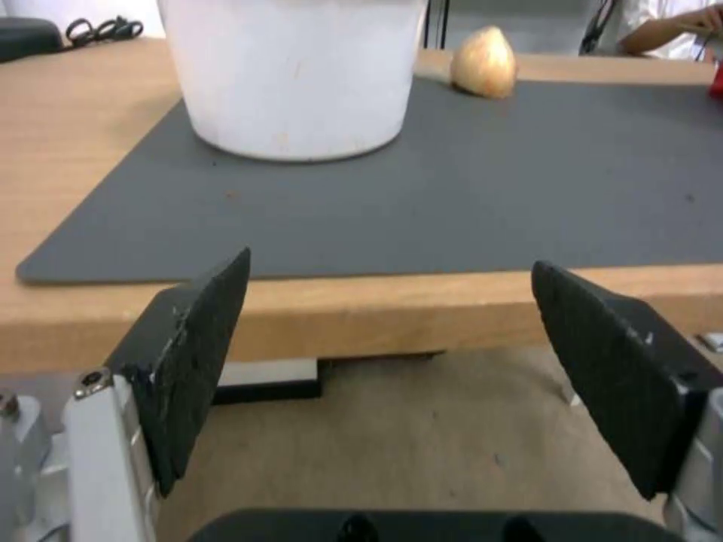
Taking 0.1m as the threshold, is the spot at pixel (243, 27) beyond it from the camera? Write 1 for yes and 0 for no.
1
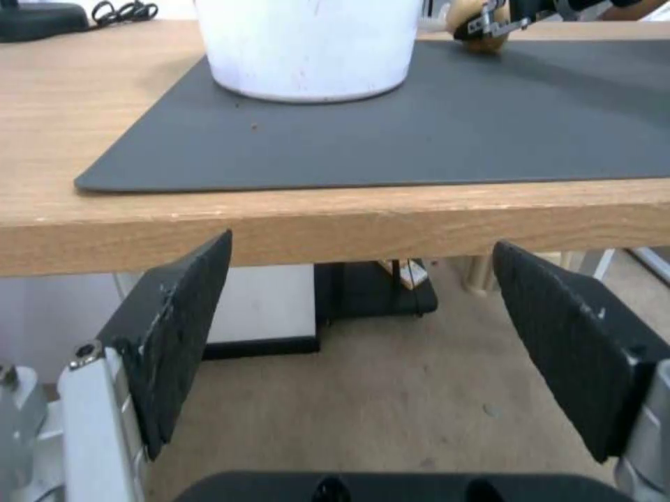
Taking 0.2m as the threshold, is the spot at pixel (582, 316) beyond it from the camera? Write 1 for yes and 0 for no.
0
